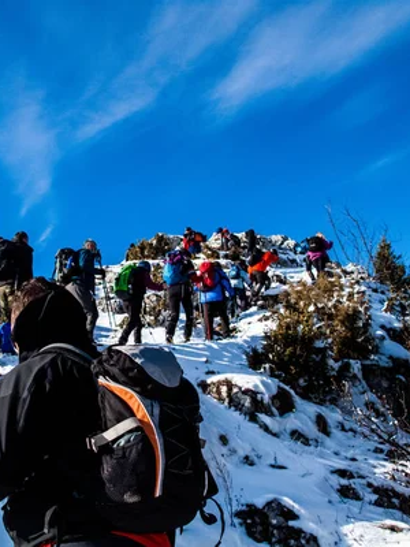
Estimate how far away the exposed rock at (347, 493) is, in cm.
614.6
